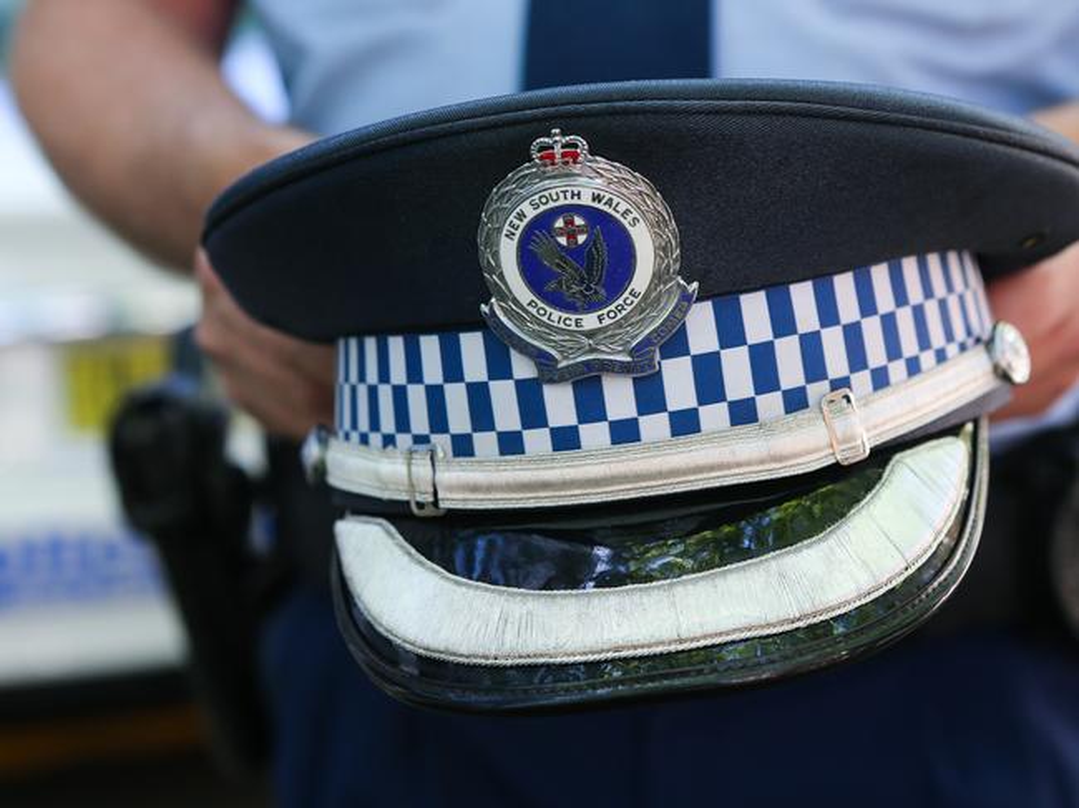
The cap chin strap near (x=669, y=457) has a depth from the camera of 0.469 m.
The width of the chin strap buckle near (x=845, y=427) is 0.009 m.
The object referred to as the chin strap buckle near (x=845, y=427) is roughly 0.020 m long.
The real-world width of the nsw police force badge near (x=581, y=262) is close to 0.054 m.
Width-wise, the silver badge surround comes in at 0.055 m.
